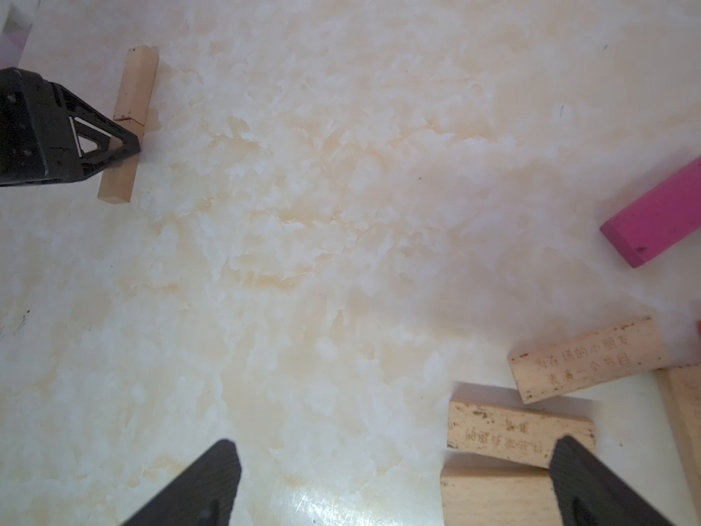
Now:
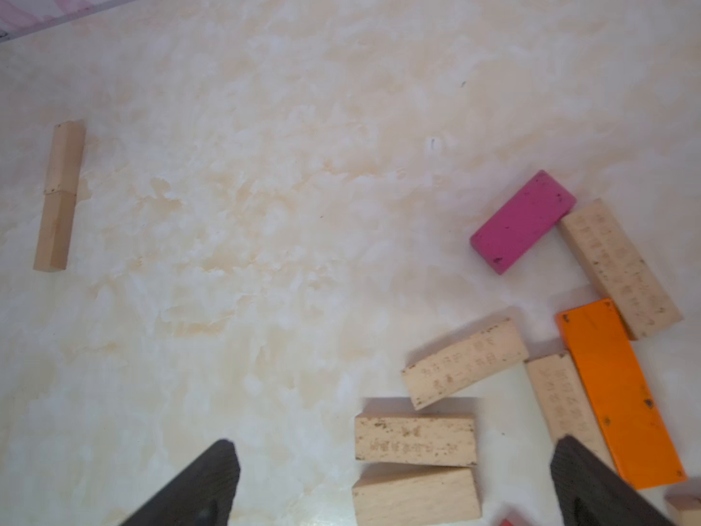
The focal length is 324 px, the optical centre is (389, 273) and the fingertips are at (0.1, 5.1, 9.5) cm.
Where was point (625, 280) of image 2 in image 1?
out of view
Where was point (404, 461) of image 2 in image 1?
[505, 458]
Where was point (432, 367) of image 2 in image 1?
[548, 360]
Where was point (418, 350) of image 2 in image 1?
[524, 339]
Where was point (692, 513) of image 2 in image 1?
out of view
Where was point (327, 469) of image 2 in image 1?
[405, 451]
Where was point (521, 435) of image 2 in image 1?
[644, 449]
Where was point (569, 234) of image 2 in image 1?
out of view
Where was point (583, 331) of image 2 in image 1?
out of view
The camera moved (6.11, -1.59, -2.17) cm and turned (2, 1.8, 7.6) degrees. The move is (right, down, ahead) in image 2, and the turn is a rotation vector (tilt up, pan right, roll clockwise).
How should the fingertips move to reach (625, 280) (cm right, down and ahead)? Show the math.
Match in image 1: out of view, so can't triangulate
Depth: about 18.2 cm
Right of the camera = (x - centre x) * depth / focal length = (625 - 389) * 18.2 / 324 = 13.3 cm
Down from the camera = (y - centre y) * depth / focal length = (280 - 273) * 18.2 / 324 = 0.4 cm
From the fingertips = (right, down, depth) - fingertips = (13.3, 0.4, 18.2) - (0.1, 5.1, 9.5) = (13.2, -4.7, 8.7) cm
Between the fingers? no
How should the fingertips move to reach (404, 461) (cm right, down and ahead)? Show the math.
Match in image 1: (505, 458)
Lens distortion: small
Corrected for the turn = (505, 458) rotated by (-2, -1.8, -7.6) degrees = (520, 454)
Disparity in x = 520 - 404 = 116 px
Pixels from centre = 520 - 389 = 131 px
Depth = (focal length * move right - pixels from centre * move ahead) / disparity = (324 * 6.11 - 131 * (-2.17)) / 116 = (1979.64 - (-284.27)) / 116 = 2263.91 / 116 = 19.5 cm
Right of the camera: about 0.9 cm
Down from the camera: about 10.6 cm
From the fingertips = (right, down, depth) - fingertips = (0.9, 10.6, 19.5) - (0.1, 5.1, 9.5) = (0.8, 5.5, 10.0) cm
Between the fingers? no
